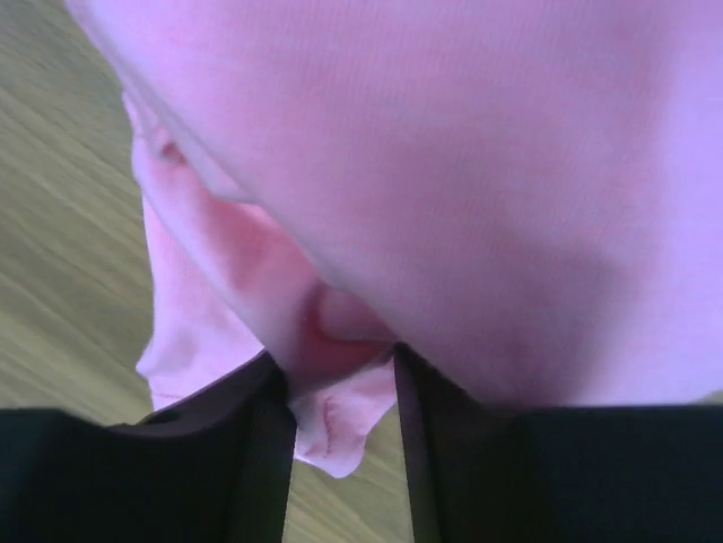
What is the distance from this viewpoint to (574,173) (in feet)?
0.33

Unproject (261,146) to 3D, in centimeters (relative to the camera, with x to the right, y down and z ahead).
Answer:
(-2.2, -2.8, 9.6)

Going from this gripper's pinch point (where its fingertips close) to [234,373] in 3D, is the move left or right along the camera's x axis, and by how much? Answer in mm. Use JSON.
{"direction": "left", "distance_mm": 24}

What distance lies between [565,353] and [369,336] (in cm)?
4.8

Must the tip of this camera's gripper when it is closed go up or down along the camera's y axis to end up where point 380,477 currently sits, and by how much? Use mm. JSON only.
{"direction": "down", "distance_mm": 64}

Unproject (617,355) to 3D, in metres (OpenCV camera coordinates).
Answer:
(0.062, 0.020, 0.108)

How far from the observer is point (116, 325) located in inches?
6.44

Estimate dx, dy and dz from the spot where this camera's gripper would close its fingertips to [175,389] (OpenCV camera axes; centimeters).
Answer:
(-6.5, 2.3, 1.6)

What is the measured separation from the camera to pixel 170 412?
0.08 meters

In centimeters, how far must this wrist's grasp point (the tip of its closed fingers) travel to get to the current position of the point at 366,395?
2.3

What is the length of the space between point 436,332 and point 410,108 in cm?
5.1

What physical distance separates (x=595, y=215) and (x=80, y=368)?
7.44 inches

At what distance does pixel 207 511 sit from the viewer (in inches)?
2.48

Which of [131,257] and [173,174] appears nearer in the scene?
[173,174]

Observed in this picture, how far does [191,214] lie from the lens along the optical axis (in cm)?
11.8

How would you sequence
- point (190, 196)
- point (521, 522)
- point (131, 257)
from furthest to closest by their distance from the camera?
point (131, 257) > point (190, 196) > point (521, 522)

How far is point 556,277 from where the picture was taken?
0.10m

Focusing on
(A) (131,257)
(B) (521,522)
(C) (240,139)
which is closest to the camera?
(B) (521,522)

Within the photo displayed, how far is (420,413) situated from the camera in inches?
3.16

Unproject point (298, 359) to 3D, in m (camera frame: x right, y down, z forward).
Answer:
(-0.017, 0.022, 0.116)

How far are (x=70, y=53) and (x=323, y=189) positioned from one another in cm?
8.7

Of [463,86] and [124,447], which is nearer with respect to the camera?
[124,447]

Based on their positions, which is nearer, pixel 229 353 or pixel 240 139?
pixel 240 139

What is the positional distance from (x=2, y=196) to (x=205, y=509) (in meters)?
0.14

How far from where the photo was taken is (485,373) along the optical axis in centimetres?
10.7

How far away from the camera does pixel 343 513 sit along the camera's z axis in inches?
7.69

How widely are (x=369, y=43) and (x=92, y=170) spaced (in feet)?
0.32
